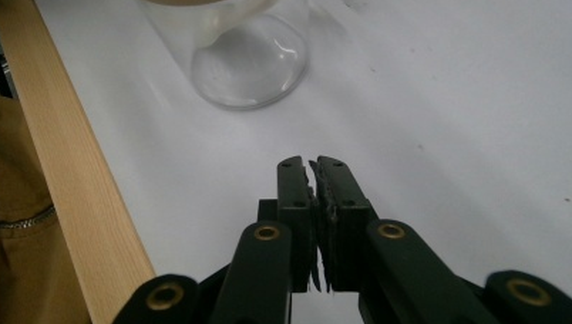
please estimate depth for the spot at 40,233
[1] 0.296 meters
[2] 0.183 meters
2
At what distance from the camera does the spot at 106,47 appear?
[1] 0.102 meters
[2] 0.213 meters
2
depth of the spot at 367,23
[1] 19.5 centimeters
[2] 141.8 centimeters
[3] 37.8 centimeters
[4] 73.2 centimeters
1
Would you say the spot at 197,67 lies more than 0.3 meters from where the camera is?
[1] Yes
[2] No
2
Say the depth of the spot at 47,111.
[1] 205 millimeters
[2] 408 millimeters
1
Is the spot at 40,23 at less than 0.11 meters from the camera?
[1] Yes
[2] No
2
